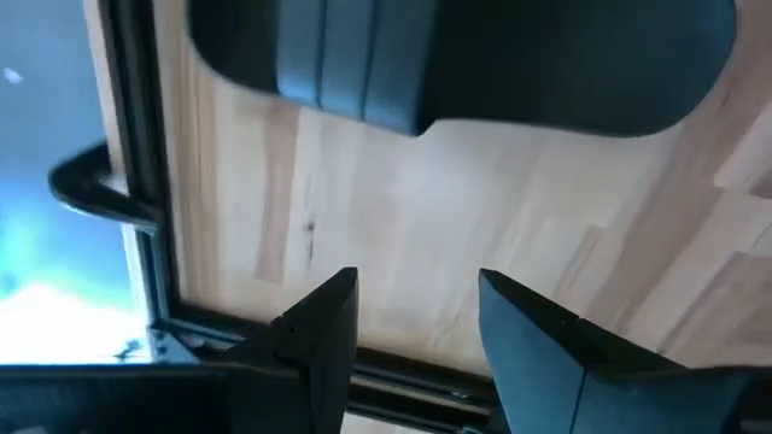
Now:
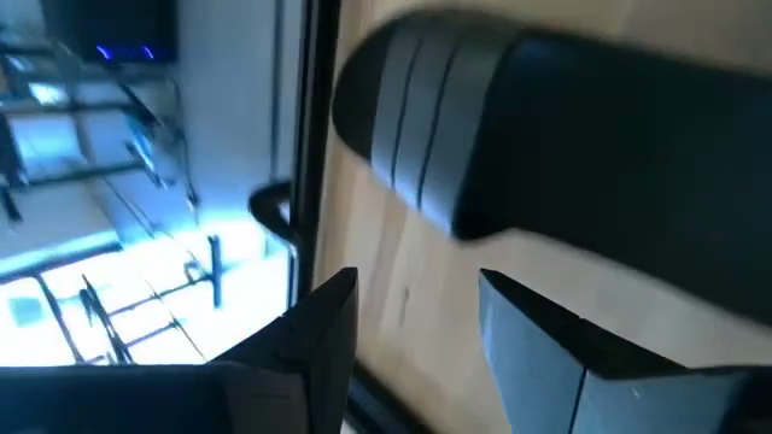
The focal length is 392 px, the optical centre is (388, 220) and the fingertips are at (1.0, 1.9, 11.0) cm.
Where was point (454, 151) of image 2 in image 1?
[407, 49]
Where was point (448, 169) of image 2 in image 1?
[402, 69]
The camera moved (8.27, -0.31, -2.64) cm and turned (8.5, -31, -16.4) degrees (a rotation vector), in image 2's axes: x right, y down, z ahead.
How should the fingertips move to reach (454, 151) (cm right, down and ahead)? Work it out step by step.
Same point in image 1: (407, 49)
Lens distortion: small
Without the rotation = (407, 49) rotated by (-8.5, 31, 16.4) degrees = (692, 133)
Shift in x = 692 − 454 = 238 px
Pixels from centre = 692 − 388 = 304 px
Depth = (focal length × move right − pixels from centre × move ahead) / shift = (392 × 8.27 − 304 × (-2.64)) / 238 = (3241.84 − (-802.56)) / 238 = 4044.4 / 238 = 17.0 cm
Right of the camera = (x − centre x) × depth / focal length = (454 − 388) × 17.0 / 392 = 2.9 cm
Down from the camera = (y − centre y) × depth / focal length = (151 − 220) × 17.0 / 392 = -3.0 cm
Offset = (right, down, depth) − fingertips = (2.9, -3.0, 17.0) − (1.0, 1.9, 11.0) = (1.9, -4.9, 6.0) cm
Would the fingertips close on that exact spot? no
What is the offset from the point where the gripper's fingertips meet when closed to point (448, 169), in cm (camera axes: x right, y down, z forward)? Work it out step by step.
Same point in image 1: (402, 69)
Lens distortion: small
Without the rotation = (402, 69) rotated by (-8.5, 31, 16.4) degrees = (679, 154)
Shift in x = 679 − 448 = 231 px
Pixels from centre = 679 − 388 = 291 px
Depth = (focal length × move right − pixels from centre × move ahead) / shift = (392 × 8.27 − 291 × (-2.64)) / 231 = (3241.84 − (-768.24)) / 231 = 4010.08 / 231 = 17.4 cm
Right of the camera = (x − centre x) × depth / focal length = (448 − 388) × 17.4 / 392 = 2.7 cm
Down from the camera = (y − centre y) × depth / focal length = (169 − 220) × 17.4 / 392 = -2.3 cm
Offset = (right, down, depth) − fingertips = (2.7, -2.3, 17.4) − (1.0, 1.9, 11.0) = (1.7, -4.2, 6.4) cm
Would the fingertips close on that exact spot? no
